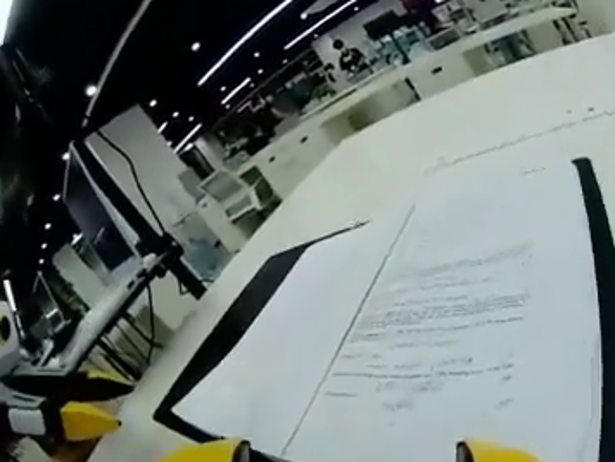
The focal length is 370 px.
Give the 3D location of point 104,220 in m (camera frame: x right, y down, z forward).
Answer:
(-0.362, -0.031, 0.582)

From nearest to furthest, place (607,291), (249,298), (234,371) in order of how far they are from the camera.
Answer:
(607,291) < (234,371) < (249,298)

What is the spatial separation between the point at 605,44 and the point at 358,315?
87.4 cm

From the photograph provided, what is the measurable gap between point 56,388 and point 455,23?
4856mm

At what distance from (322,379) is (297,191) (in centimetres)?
71.9

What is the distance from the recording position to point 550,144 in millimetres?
344

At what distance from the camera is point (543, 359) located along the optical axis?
148mm

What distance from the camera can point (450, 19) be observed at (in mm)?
3792

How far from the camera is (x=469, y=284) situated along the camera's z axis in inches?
9.21

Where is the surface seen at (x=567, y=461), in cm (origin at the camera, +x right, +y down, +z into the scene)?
(10.5, 9.0, 9.8)

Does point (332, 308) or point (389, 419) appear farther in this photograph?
point (332, 308)

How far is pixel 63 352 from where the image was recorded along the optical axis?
61.6 centimetres

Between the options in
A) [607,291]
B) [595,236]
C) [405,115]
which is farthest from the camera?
[405,115]

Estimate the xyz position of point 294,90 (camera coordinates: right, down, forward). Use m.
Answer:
(-0.233, -2.161, 5.338)

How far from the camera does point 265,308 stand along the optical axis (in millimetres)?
441

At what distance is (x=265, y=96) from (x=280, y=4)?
1473mm

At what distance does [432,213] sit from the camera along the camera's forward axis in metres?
0.357

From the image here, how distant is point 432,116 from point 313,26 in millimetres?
5594

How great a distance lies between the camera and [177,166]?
15.136ft

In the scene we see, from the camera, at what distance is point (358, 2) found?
5241 mm

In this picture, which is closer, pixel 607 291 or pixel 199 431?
pixel 607 291

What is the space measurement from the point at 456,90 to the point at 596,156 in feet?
2.277

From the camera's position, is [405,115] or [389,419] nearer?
[389,419]
